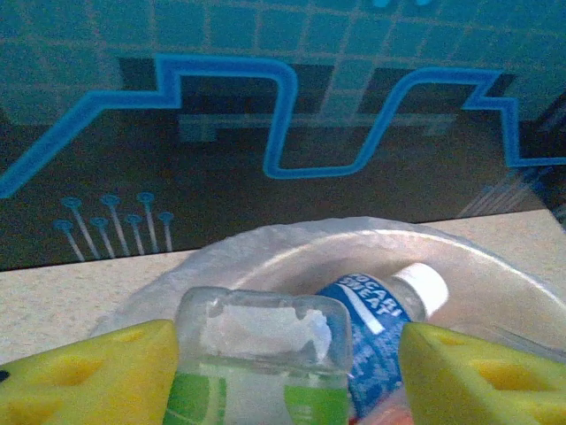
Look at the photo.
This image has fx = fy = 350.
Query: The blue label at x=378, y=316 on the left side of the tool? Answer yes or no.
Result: No.
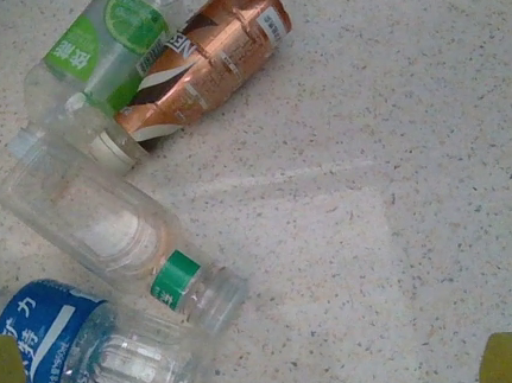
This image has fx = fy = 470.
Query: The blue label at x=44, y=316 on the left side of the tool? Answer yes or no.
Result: Yes.
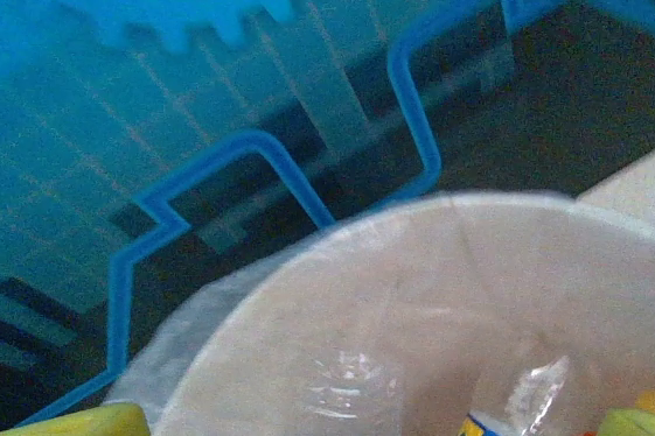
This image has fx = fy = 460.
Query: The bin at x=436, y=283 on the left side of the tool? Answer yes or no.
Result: No.
